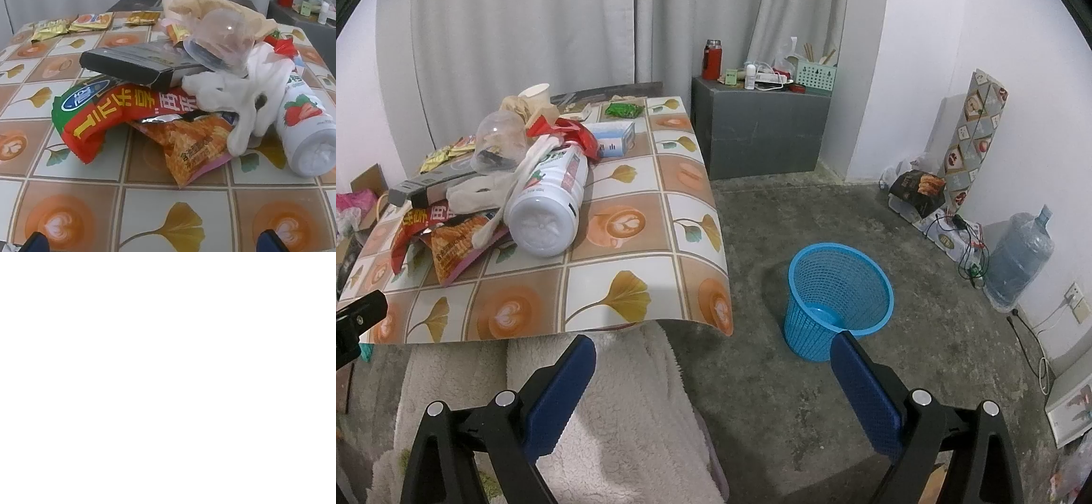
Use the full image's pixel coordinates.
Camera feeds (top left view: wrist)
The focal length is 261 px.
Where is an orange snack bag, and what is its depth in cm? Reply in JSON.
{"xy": [195, 152], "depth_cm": 22.6}
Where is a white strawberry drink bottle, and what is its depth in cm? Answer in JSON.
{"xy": [307, 124], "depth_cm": 20.3}
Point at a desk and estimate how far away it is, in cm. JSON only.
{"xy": [76, 207], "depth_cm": 22.6}
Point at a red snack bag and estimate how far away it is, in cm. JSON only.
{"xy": [110, 118], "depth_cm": 21.6}
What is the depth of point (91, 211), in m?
0.223
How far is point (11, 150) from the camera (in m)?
0.277
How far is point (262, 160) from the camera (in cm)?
25.7
